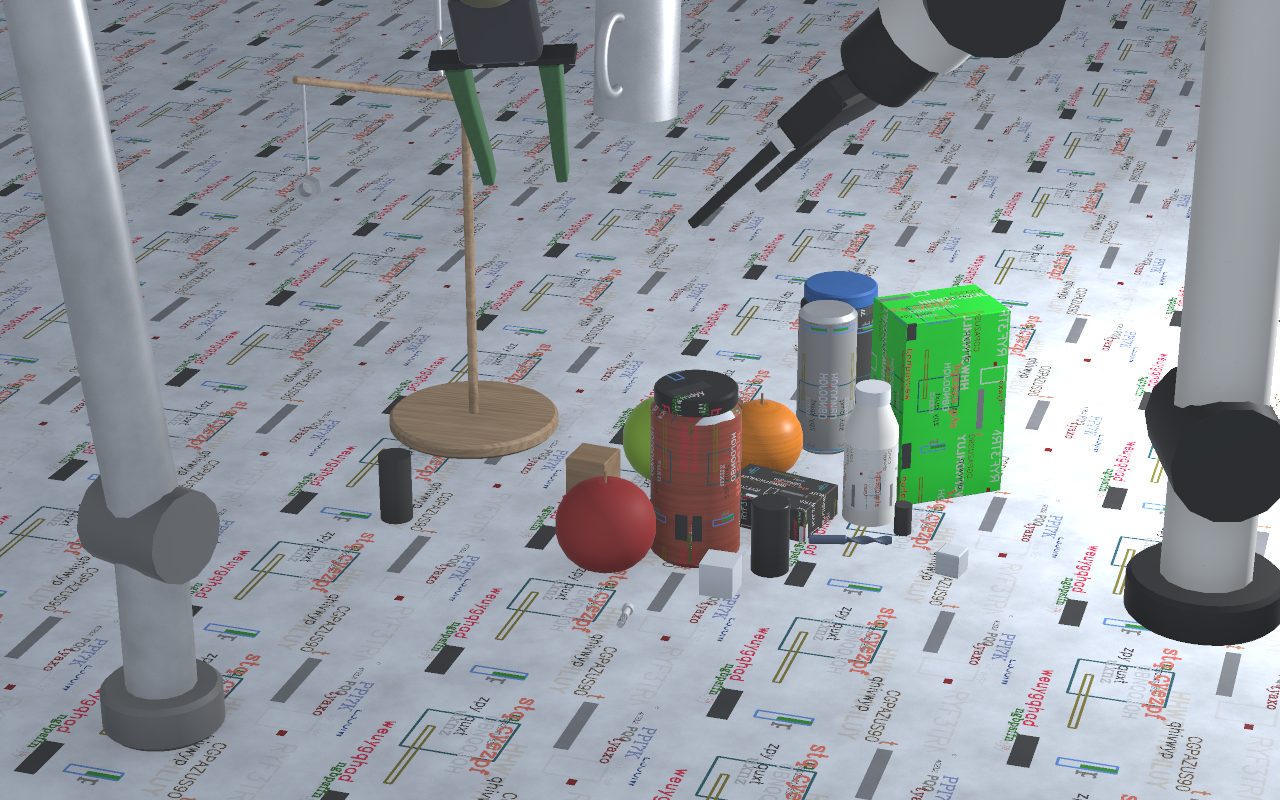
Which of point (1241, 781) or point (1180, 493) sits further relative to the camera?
point (1180, 493)

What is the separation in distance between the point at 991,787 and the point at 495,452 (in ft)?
2.241

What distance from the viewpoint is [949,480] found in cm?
232.9

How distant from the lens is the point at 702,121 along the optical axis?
3.364 metres

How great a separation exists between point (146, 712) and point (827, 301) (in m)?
0.782

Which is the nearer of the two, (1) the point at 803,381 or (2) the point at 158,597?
(2) the point at 158,597

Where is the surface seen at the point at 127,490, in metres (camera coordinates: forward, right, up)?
(1.868, -0.360, -0.064)

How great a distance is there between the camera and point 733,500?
2.199 meters

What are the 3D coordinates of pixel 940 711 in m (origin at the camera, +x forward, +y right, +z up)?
(1.993, 0.226, -0.234)

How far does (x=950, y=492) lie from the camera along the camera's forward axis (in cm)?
233.4

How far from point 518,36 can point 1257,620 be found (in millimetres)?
739

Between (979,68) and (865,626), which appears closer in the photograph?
(865,626)

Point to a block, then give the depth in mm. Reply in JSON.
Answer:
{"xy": [951, 560], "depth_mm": 2190}

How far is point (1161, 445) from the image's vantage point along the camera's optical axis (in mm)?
2067

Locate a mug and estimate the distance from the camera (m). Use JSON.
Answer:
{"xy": [636, 60], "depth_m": 2.299}

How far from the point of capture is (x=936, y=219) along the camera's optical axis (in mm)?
3019

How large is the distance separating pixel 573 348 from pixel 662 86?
41.9 centimetres

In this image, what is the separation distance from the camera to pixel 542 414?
8.112ft

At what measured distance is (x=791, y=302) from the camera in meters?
2.778
